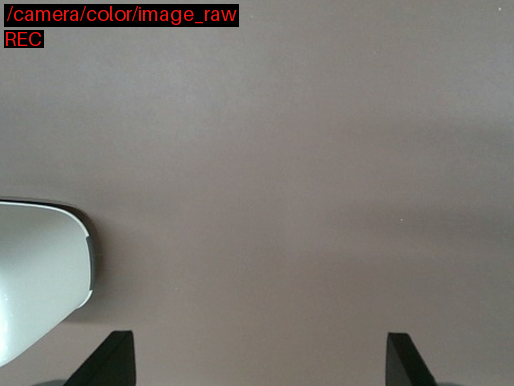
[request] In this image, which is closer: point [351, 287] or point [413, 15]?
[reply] point [413, 15]
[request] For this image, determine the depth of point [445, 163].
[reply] 465 millimeters
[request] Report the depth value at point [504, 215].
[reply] 466 millimeters
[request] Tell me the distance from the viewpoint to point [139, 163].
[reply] 515 millimeters
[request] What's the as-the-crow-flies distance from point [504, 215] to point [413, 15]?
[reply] 245 millimeters
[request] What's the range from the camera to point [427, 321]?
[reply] 506 millimeters
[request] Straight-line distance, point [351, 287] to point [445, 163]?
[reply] 182 millimeters
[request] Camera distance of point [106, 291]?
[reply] 558 millimeters
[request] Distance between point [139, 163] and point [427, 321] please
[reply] 395 millimeters
